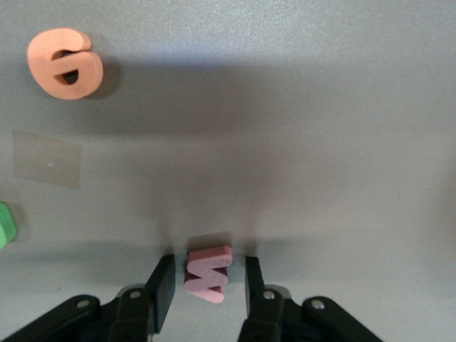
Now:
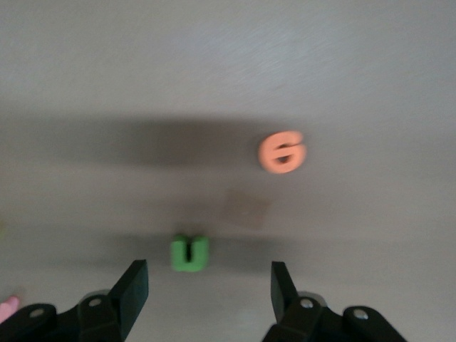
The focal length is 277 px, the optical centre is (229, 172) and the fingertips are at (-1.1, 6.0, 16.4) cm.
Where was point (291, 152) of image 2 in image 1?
[75, 63]
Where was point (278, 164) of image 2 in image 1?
[65, 84]
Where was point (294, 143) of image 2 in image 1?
[77, 50]
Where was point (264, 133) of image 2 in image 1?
[28, 31]
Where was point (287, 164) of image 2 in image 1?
[79, 85]
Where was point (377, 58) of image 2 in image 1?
out of view
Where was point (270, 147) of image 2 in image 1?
[43, 55]
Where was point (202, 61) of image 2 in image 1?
out of view
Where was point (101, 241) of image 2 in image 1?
out of view
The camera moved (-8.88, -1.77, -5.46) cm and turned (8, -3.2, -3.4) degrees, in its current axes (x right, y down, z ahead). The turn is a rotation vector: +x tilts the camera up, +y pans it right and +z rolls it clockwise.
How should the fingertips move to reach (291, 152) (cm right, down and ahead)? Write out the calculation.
In image 1: (75, 63)
Lens distortion: small
With the camera's turn undone = (75, 63) rotated by (-8, 3.2, 3.4) degrees = (106, 100)
Parallax in x = 106 − 291 = -185 px
Pixels from centre = 106 − 229 = -123 px
Depth = (focal length × move right − pixels from centre × move ahead) ÷ parallax = (277 × (-8.88) − (-123) × (-5.46)) ÷ (-185) = (-2459.76 − 671.58) ÷ (-185) = -3131.34 ÷ (-185) = 16.9 cm
Right of the camera = (x − centre x) × depth ÷ focal length = (291 − 229) × 16.9 ÷ 277 = 3.8 cm
Down from the camera = (y − centre y) × depth ÷ focal length = (152 − 172) × 16.9 ÷ 277 = -1.2 cm
Offset = (right, down, depth) − fingertips = (3.8, -1.2, 16.9) − (-1.1, 6.0, 16.4) = (4.9, -7.2, 0.5) cm
If I closed now, would that point be between the fingertips? no
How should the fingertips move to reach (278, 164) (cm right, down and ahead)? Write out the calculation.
In image 1: (65, 84)
Lens distortion: small
With the camera's turn undone = (65, 84) rotated by (-8, 3.2, 3.4) degrees = (94, 119)
Parallax in x = 94 − 278 = -184 px
Pixels from centre = 94 − 229 = -135 px
Depth = (focal length × move right − pixels from centre × move ahead) ÷ parallax = (277 × (-8.88) − (-135) × (-5.46)) ÷ (-184) = (-2459.76 − 737.1) ÷ (-184) = -3196.86 ÷ (-184) = 17.4 cm
Right of the camera = (x − centre x) × depth ÷ focal length = (278 − 229) × 17.4 ÷ 277 = 3.1 cm
Down from the camera = (y − centre y) × depth ÷ focal length = (164 − 172) × 17.4 ÷ 277 = -0.5 cm
Offset = (right, down, depth) − fingertips = (3.1, -0.5, 17.4) − (-1.1, 6.0, 16.4) = (4.2, -6.5, 1.0) cm
If I closed now, would that point be between the fingertips? no
